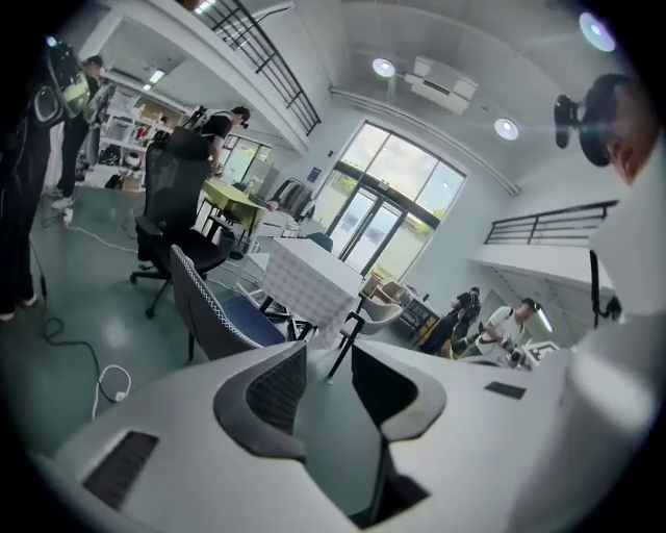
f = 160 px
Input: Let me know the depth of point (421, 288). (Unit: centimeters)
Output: 396.1 centimeters
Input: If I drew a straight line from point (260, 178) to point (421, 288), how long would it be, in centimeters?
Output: 579.6 centimeters
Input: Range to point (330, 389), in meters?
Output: 1.061 meters
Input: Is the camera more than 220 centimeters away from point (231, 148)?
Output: yes
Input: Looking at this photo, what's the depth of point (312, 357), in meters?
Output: 1.283 meters
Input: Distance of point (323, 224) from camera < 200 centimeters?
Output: no
